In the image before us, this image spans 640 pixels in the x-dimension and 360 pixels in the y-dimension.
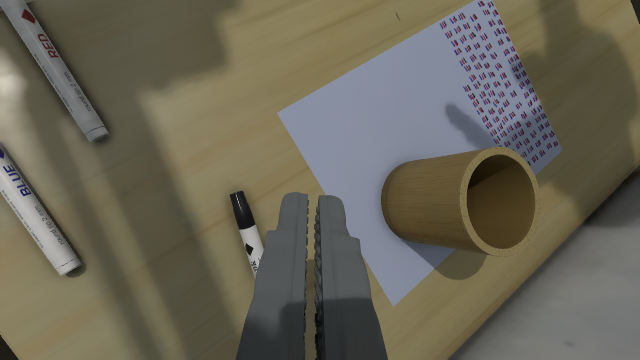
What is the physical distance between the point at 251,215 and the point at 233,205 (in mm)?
16

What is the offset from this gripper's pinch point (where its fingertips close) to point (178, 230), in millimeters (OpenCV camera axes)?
(-104, 24, 109)

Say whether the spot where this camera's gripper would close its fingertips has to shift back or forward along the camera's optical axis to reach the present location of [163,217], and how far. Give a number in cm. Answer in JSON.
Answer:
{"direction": "forward", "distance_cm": 10.5}

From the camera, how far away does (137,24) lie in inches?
10.76

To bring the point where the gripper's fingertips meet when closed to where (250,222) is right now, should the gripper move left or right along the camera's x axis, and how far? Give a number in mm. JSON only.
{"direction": "left", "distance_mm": 51}

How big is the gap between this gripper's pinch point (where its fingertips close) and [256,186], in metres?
0.142

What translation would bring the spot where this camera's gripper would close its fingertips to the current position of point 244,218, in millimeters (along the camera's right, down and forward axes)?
(-55, 16, 114)

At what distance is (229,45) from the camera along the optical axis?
0.980 ft

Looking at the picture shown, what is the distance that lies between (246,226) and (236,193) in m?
0.027

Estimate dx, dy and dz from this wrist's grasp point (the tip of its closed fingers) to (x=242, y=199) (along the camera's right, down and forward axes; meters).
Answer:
(-0.057, 0.001, 0.116)

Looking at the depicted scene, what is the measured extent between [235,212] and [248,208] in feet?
0.034

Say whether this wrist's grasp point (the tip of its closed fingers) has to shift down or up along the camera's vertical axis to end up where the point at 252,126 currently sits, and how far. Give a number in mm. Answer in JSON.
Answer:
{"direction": "up", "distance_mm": 59}

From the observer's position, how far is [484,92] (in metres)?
0.403

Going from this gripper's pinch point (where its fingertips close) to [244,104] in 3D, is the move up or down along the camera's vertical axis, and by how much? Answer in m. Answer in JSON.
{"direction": "up", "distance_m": 0.077}

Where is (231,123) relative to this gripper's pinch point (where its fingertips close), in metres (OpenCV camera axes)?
(-0.068, -0.060, 0.128)

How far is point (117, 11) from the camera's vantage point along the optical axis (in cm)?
26.9

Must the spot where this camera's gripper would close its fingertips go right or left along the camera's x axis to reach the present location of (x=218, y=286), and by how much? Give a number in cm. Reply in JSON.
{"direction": "left", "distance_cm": 7.6}

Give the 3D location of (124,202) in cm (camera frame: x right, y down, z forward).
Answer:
(-14.2, 1.6, 26.4)

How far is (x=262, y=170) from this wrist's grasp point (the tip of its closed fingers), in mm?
145

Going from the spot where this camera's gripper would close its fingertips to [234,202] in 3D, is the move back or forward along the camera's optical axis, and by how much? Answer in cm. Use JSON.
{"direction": "forward", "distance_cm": 11.5}
